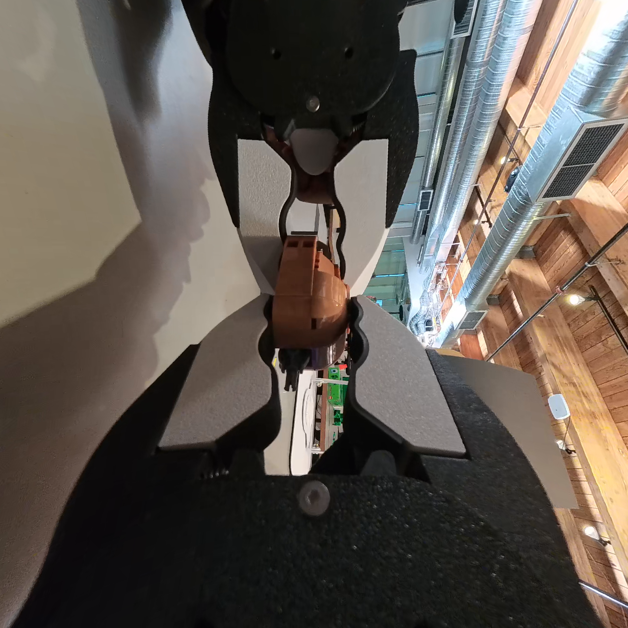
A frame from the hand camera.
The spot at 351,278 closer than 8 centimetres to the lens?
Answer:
nope
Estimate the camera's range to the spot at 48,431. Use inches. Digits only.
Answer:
4.1
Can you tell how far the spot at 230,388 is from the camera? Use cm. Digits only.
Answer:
7.6
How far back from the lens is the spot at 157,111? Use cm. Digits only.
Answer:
16.8
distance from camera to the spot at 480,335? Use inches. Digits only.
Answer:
195.5
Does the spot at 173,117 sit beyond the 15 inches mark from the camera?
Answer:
nope
